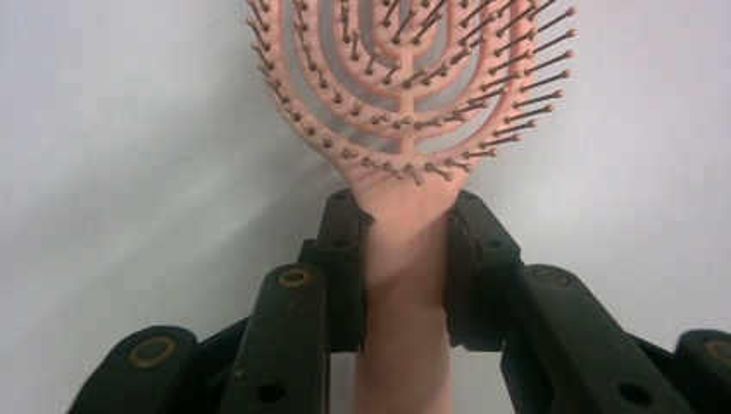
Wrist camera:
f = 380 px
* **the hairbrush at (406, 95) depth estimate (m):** 0.080
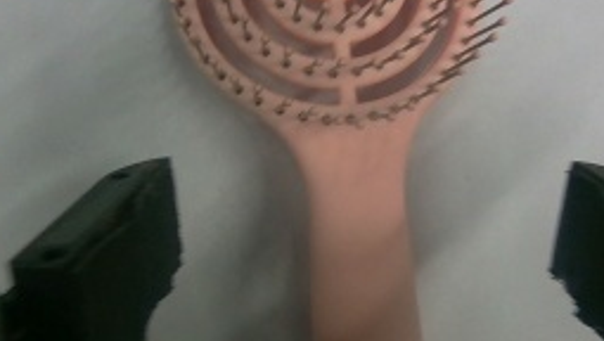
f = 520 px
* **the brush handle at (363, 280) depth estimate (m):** 0.103
